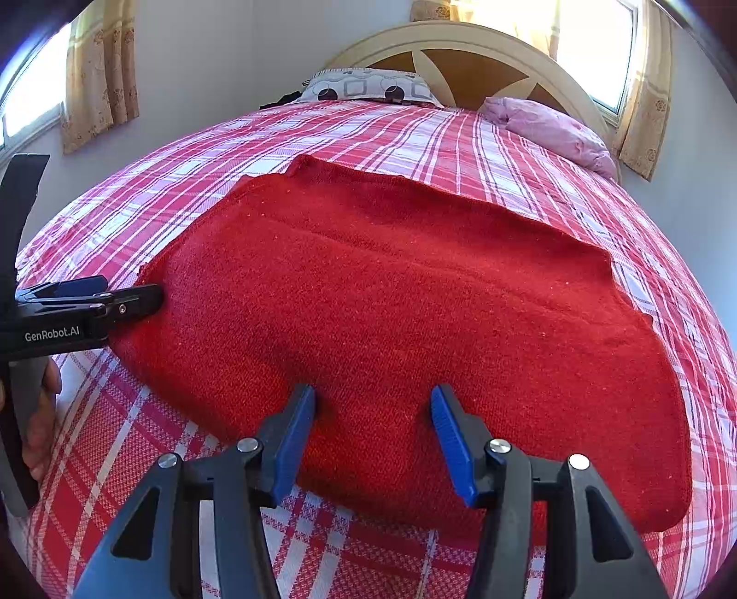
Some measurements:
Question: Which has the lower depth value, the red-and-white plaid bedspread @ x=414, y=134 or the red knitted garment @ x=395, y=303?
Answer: Checking the red-and-white plaid bedspread @ x=414, y=134 against the red knitted garment @ x=395, y=303, the one with less depth is the red knitted garment.

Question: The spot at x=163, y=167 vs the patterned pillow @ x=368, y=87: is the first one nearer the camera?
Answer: Yep

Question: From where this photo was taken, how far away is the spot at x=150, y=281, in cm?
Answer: Looking through the camera, the spot at x=150, y=281 is about 14.6 centimeters away.

